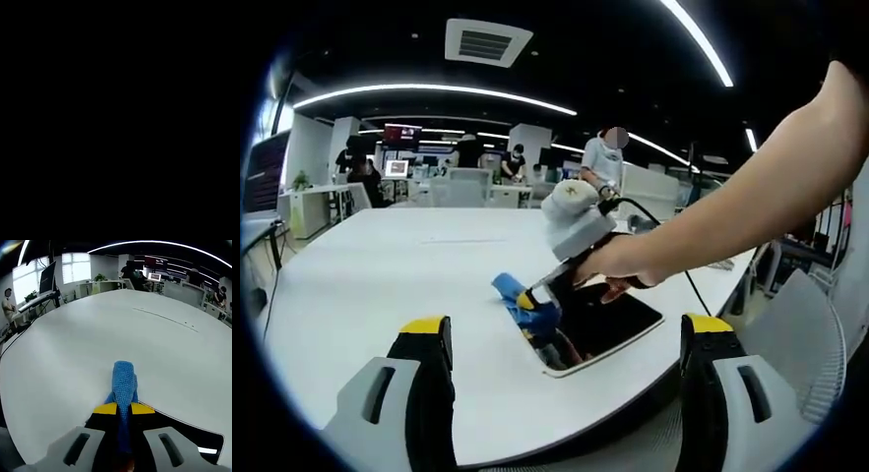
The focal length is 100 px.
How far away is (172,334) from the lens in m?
0.261

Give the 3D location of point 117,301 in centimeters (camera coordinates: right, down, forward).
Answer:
(0.5, -30.3, 51.1)

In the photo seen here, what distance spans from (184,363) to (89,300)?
647 mm

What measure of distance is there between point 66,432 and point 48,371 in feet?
0.411

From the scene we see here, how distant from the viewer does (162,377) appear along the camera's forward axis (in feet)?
0.525

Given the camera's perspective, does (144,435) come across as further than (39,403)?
No

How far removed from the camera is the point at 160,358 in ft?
0.636

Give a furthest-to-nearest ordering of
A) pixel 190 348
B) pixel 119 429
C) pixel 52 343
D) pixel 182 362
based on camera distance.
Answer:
pixel 52 343 > pixel 190 348 > pixel 182 362 > pixel 119 429

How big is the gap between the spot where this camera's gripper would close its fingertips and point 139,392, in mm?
27

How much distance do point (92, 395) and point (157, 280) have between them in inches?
114.92

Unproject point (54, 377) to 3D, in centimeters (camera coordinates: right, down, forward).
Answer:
(-11.6, 4.0, 16.4)

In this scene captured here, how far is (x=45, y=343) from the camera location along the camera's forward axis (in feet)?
0.807

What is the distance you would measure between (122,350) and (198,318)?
553 mm

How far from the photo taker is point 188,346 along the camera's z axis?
0.223 m

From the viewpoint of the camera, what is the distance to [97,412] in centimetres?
8.1

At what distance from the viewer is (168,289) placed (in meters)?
0.764

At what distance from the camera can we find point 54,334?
0.918 feet

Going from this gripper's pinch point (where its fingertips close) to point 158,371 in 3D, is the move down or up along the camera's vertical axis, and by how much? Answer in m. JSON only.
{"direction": "up", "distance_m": 0.030}

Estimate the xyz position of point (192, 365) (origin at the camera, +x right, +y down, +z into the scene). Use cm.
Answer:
(16.7, 2.1, 17.4)

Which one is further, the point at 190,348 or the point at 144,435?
the point at 190,348

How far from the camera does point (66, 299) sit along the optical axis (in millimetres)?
3750

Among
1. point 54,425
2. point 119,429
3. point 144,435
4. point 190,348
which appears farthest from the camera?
point 190,348

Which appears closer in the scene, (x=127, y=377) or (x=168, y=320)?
(x=127, y=377)

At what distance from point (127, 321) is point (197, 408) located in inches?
11.77

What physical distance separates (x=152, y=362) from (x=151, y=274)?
2924 mm

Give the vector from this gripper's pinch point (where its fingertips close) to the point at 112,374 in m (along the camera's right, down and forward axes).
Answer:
(-0.021, -0.025, 0.041)

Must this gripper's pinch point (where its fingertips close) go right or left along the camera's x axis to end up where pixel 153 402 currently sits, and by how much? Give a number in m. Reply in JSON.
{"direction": "right", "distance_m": 0.040}
